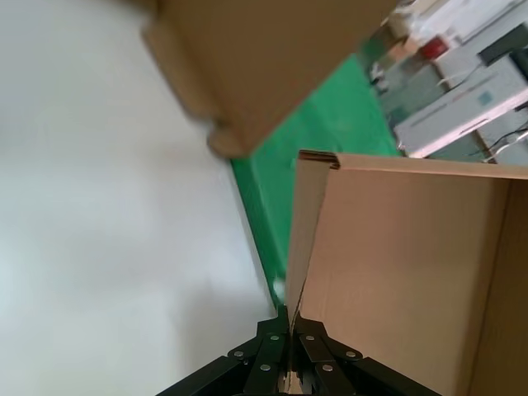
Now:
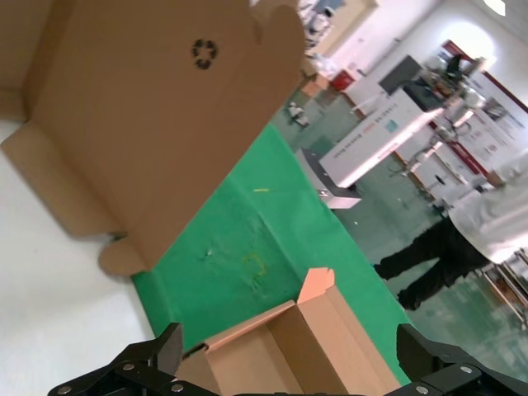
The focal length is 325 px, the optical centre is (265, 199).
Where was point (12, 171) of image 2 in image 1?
[147, 56]
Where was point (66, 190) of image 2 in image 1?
[186, 78]
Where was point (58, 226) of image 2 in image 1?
[178, 107]
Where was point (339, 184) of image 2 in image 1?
[411, 155]
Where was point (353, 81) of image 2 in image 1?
[447, 49]
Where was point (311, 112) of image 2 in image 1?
[393, 79]
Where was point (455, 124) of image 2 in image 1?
out of view
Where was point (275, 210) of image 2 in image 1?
[354, 146]
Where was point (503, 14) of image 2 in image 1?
out of view
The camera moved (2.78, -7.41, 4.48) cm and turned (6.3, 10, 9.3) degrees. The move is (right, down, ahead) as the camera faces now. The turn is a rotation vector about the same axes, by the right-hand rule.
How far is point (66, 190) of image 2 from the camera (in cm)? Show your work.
Same point in image 1: (186, 78)
Lens distortion: small
Corrected for the turn = (186, 78) rotated by (-6.3, -10, -9.3) degrees = (110, 130)
Shift in y = 130 - 190 = -60 px
Pixels from centre = 130 - 199 = -69 px
Depth = (focal length * move down - pixels from centre * move ahead) / shift = (325 * (-7.41) - (-69) * 4.48) / (-60) = (-2408.25 - (-309.12)) / (-60) = -2099.13 / (-60) = 35.0 cm
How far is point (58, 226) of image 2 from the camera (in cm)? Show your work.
Same point in image 1: (178, 107)
Lens distortion: small
Corrected for the turn = (178, 107) rotated by (-6.3, -10, -9.3) degrees = (105, 160)
Shift in y = 160 - 226 = -66 px
Pixels from centre = 160 - 199 = -39 px
Depth = (focal length * move down - pixels from centre * move ahead) / shift = (325 * (-7.41) - (-39) * 4.48) / (-66) = (-2408.25 - (-174.72)) / (-66) = -2233.53 / (-66) = 33.8 cm
